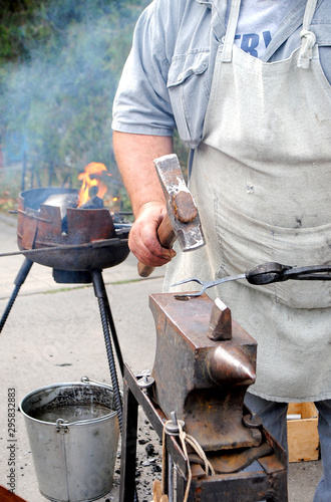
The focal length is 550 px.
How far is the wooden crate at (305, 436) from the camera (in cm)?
263.5
